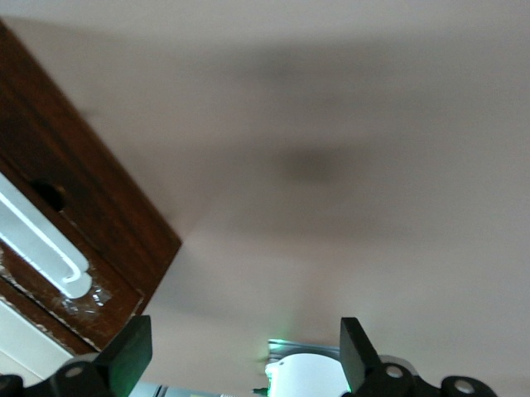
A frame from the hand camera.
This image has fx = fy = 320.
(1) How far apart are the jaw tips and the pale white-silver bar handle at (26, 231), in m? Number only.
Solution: 0.254
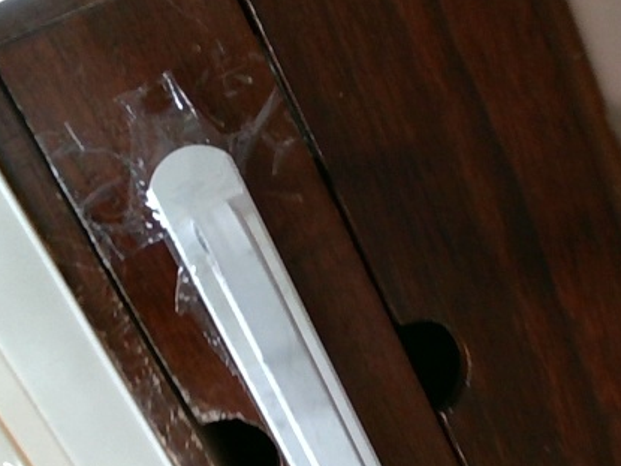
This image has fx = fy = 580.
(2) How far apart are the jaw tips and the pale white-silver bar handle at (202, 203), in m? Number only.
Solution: 0.080
